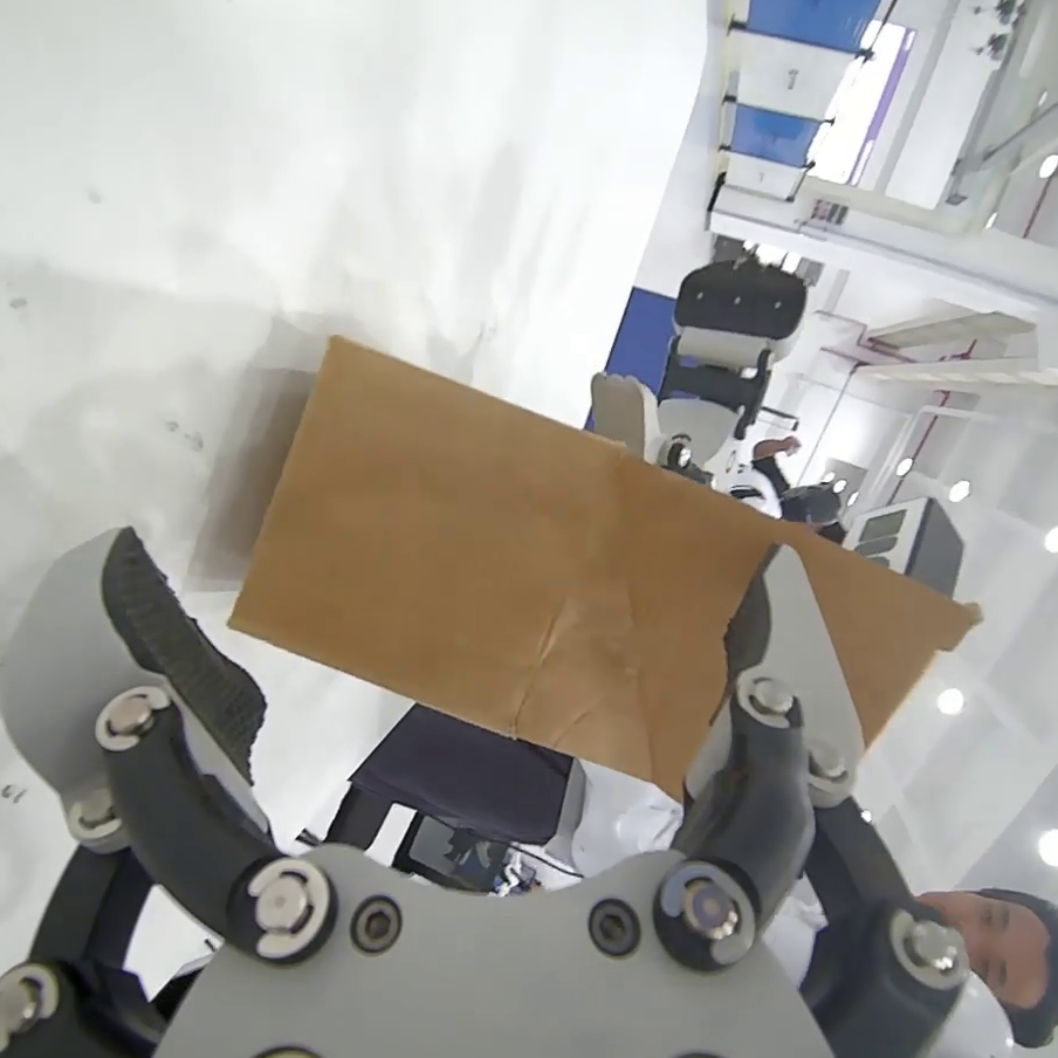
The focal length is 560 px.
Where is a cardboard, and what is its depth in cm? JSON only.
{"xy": [458, 549], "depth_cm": 15.3}
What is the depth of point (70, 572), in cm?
8.9
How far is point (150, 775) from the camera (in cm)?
7.0
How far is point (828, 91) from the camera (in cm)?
402.0
